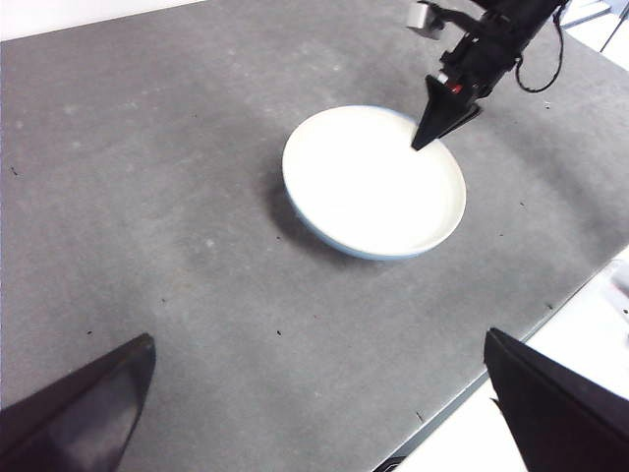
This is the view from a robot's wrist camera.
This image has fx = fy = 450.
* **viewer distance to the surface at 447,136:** 27.1 inches
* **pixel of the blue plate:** 330,237
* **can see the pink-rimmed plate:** no
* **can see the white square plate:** no
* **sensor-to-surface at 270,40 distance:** 30.7 inches
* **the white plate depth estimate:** 21.6 inches
